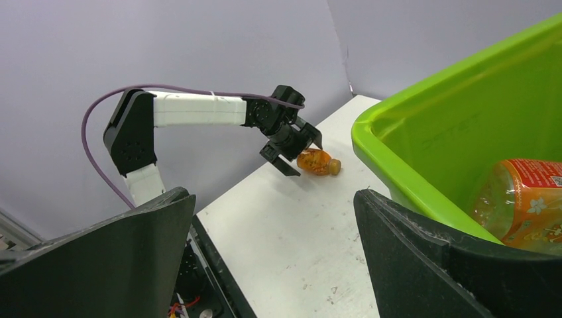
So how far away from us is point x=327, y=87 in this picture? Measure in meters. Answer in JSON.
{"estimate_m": 1.022}
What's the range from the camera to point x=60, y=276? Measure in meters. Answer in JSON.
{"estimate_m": 0.059}
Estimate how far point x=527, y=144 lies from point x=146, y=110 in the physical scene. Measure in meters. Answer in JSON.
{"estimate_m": 0.520}
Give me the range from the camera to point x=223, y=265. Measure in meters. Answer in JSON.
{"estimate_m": 0.691}
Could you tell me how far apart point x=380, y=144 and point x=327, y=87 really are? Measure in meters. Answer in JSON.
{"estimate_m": 0.825}
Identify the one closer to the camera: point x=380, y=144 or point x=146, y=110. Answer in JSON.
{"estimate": "point x=380, y=144"}
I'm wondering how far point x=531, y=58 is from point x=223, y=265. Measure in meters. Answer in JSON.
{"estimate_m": 0.666}
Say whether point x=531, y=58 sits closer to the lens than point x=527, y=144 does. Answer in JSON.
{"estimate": true}
